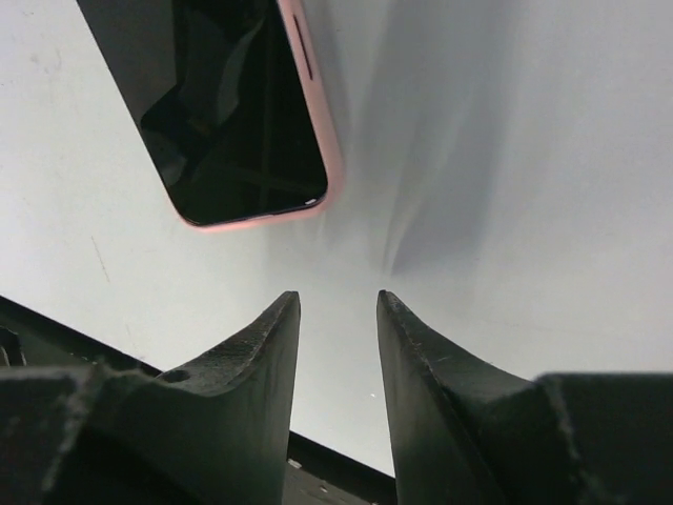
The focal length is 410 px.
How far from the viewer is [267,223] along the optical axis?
0.16 meters

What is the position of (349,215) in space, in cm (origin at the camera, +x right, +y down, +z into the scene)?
(0.4, -1.3, 15.6)

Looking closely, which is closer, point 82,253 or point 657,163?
point 657,163

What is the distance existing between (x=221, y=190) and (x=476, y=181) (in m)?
0.09

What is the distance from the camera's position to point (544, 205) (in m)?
0.13

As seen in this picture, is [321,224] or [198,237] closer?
[321,224]

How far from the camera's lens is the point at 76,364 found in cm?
25.8

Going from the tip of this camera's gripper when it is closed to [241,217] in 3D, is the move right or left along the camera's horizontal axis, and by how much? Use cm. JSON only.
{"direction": "left", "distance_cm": 3.6}

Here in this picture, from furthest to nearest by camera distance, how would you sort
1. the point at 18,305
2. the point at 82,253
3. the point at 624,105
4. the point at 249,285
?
1. the point at 18,305
2. the point at 82,253
3. the point at 249,285
4. the point at 624,105

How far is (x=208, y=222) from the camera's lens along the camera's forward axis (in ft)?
0.54

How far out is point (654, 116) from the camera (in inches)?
4.43

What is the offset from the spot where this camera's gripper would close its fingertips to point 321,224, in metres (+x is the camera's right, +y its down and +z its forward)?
(-0.006, -0.027, 0.013)

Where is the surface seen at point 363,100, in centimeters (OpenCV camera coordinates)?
(0.8, -5.0, 13.9)

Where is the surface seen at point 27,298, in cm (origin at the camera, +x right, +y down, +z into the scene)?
(-19.4, 3.0, 25.6)

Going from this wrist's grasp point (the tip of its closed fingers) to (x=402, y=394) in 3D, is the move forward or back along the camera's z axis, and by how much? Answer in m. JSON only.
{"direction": "back", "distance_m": 0.055}

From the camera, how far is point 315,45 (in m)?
0.14

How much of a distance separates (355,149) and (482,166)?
0.141ft

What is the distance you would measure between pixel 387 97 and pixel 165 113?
0.265 feet

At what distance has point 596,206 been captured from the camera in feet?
0.41

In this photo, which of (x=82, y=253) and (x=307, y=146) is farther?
(x=82, y=253)

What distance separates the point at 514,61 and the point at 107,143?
16.9 cm

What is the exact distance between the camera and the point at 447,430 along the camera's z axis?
0.06m

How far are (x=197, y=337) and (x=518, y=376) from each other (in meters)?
0.15

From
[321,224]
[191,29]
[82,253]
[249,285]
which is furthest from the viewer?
[82,253]

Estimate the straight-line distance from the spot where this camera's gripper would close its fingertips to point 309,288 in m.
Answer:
0.03

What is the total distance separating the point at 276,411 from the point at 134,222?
13.9 cm

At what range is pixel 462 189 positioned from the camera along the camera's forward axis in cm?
13.8
